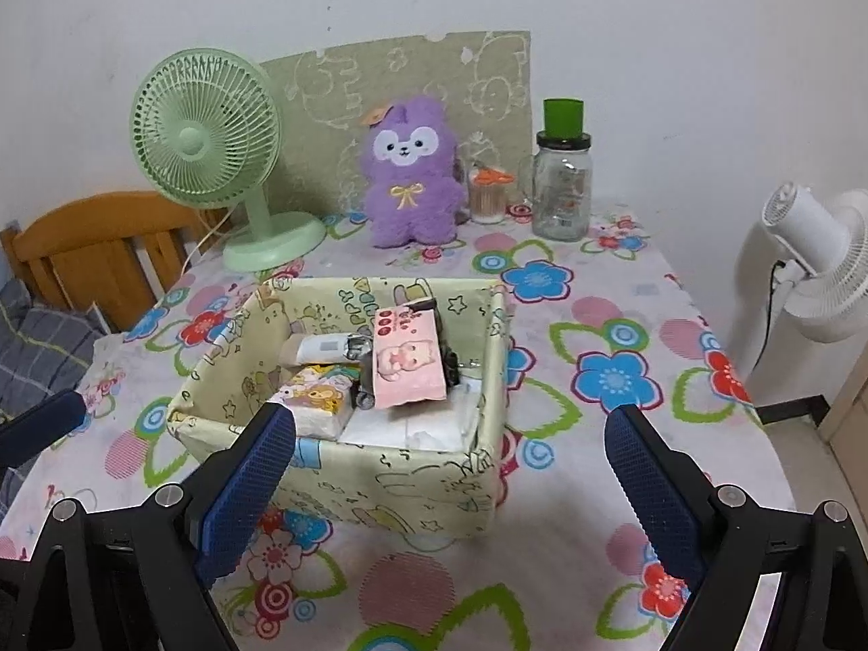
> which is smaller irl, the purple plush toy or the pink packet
pink packet
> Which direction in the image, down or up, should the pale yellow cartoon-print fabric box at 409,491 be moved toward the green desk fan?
up
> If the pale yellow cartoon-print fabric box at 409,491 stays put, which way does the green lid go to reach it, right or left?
left
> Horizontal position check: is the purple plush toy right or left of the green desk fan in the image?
right
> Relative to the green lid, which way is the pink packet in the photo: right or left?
left
